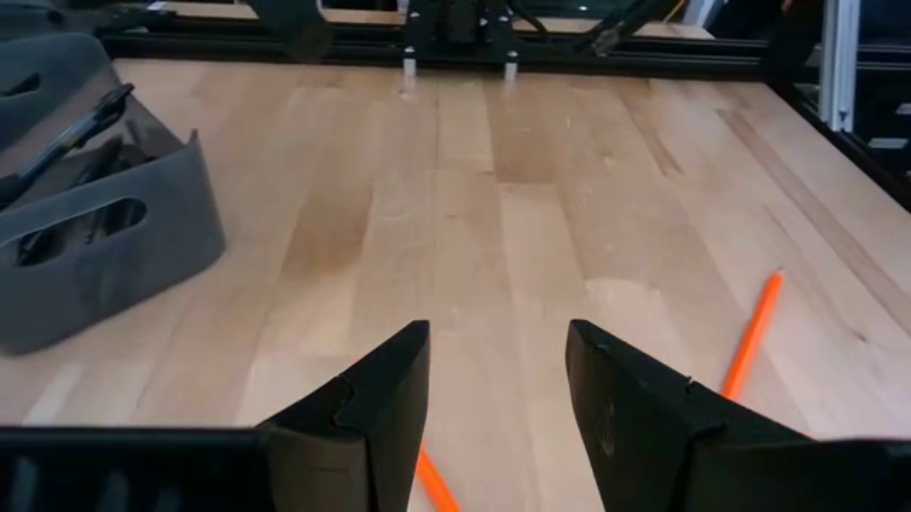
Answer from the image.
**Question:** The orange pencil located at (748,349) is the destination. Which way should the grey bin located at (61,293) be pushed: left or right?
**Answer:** right

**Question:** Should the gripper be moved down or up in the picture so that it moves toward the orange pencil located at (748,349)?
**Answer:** down

